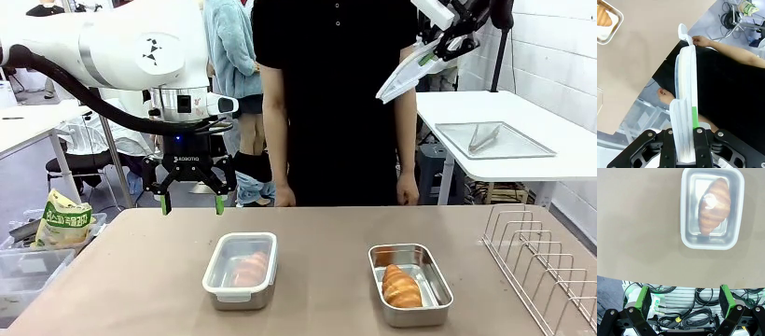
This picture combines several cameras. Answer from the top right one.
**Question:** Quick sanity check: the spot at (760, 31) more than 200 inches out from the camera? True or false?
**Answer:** false

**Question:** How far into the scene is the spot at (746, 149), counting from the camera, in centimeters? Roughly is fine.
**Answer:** approximately 7 centimeters

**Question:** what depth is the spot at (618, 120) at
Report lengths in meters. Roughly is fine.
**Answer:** approximately 0.56 meters

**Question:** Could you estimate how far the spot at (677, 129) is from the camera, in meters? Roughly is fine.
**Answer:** approximately 0.10 meters

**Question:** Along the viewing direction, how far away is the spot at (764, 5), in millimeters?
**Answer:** approximately 1660 millimeters

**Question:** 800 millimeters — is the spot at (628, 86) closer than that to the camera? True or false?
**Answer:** true

